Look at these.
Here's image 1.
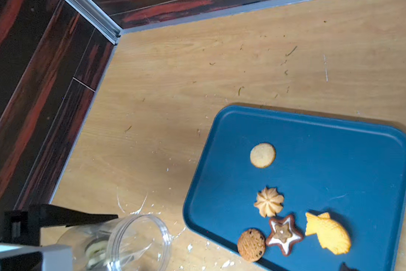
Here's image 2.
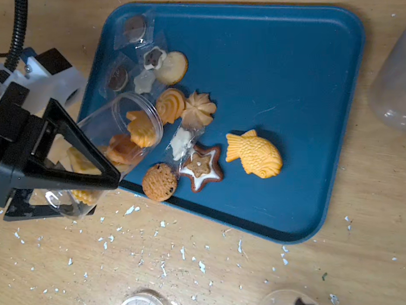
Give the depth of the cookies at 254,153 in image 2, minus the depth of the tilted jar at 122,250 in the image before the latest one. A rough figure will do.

67 millimeters

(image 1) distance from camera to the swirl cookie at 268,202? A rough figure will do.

371 millimeters

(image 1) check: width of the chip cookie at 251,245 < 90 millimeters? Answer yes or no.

yes

